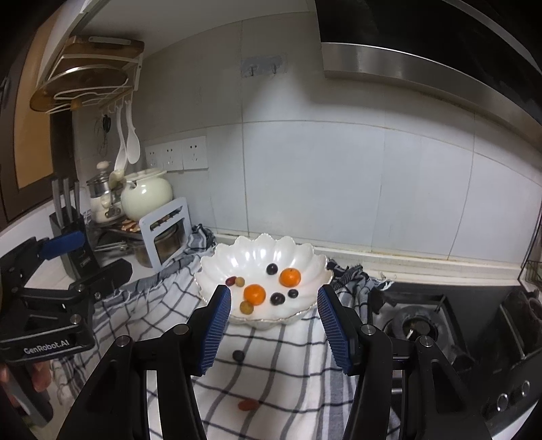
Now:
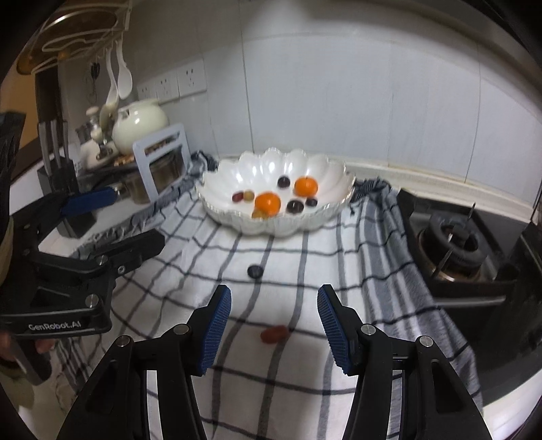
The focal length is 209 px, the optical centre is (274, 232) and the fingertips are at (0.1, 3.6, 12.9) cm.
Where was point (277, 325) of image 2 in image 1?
[251, 398]
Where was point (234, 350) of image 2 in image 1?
[218, 412]
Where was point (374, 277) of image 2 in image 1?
[332, 369]
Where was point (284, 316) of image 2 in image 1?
[257, 392]
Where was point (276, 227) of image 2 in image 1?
[257, 322]
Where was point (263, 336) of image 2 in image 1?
[240, 405]
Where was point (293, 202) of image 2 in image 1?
[276, 295]
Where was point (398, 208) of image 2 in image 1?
[366, 307]
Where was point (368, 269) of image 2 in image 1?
[328, 363]
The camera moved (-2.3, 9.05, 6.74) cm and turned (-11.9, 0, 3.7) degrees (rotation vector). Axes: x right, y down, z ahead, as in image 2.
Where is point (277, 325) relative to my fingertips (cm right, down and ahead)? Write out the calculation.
Same point in image 1: (251, 398)
Lens distortion: too large to triangulate
Depth by eye ≈ 21.3 cm
Right of the camera ≈ 0.4 cm
Down from the camera ≈ 10.1 cm
From the fingertips = (right, down, depth) − fingertips = (0.4, 10.1, 21.3) − (0.1, 3.6, 12.9) = (0.3, 6.5, 8.4) cm
Between the fingers? no
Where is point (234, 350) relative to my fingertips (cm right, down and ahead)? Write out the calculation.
Same point in image 1: (218, 412)
Lens distortion: too large to triangulate
Depth by eye ≈ 19.1 cm
Right of the camera ≈ -4.1 cm
Down from the camera ≈ 12.3 cm
From the fingertips = (right, down, depth) − fingertips = (-4.1, 12.3, 19.1) − (0.1, 3.6, 12.9) = (-4.2, 8.7, 6.2) cm
Between the fingers? no
